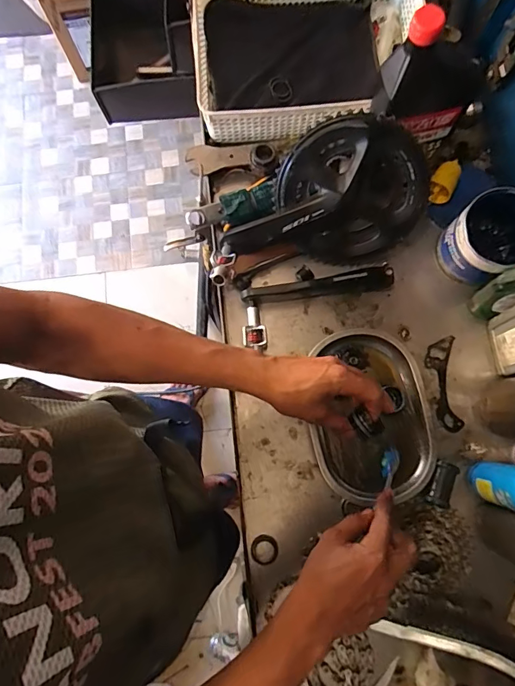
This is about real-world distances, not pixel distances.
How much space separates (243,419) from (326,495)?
0.146m

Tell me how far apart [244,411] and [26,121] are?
1699 millimetres

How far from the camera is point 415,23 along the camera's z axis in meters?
0.399

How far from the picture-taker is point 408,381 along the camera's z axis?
0.564m

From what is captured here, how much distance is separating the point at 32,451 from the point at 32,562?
0.066 m

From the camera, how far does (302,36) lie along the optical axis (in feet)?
2.186

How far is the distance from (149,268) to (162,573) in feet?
4.255

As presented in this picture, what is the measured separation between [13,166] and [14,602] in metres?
1.803

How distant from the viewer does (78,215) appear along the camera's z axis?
5.172 ft

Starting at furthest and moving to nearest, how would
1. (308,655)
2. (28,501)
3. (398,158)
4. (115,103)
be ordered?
1. (115,103)
2. (398,158)
3. (308,655)
4. (28,501)

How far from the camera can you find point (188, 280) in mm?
1573

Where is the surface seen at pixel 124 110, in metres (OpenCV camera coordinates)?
(-0.343, -0.598, 1.093)

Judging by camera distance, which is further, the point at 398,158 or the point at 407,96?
the point at 398,158

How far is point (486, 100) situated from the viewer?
62.1 centimetres

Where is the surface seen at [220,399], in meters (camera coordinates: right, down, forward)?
(-0.121, 0.187, 1.403)

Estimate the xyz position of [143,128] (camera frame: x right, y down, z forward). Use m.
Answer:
(-0.436, -0.820, 1.629)

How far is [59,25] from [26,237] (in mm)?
751

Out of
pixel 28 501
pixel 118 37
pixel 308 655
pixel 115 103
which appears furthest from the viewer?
pixel 118 37

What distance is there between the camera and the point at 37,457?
27.4cm

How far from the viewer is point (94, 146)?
5.361ft

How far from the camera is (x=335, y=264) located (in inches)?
24.59

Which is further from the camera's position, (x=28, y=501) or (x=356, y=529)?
(x=356, y=529)

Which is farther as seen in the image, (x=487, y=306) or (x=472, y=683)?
(x=487, y=306)
